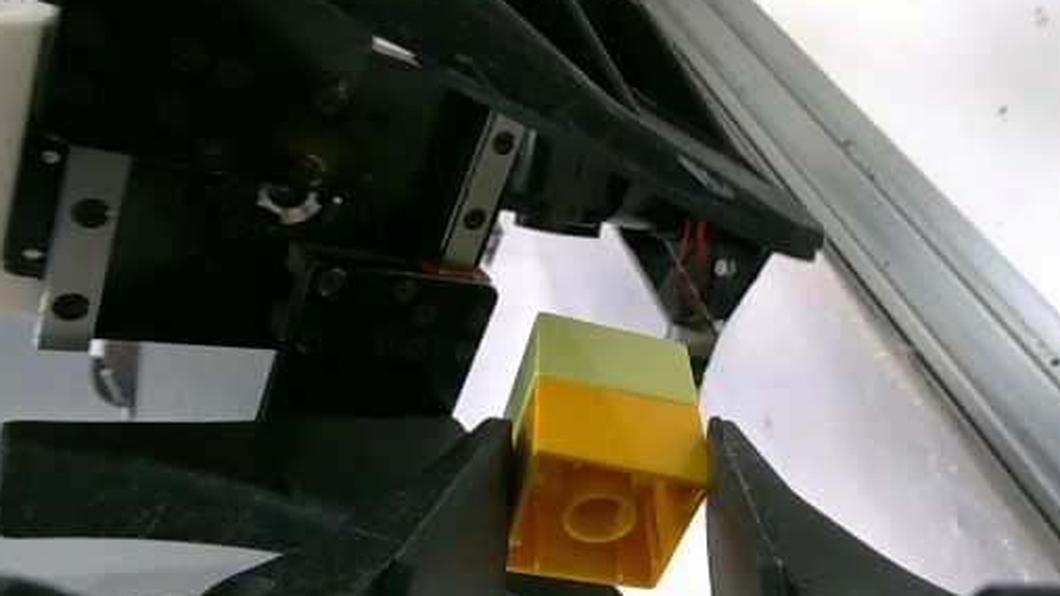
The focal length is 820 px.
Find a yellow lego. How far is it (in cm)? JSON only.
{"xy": [603, 410], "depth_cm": 14.6}
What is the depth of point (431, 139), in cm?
19.0
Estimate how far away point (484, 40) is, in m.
0.13
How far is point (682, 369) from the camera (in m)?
0.17
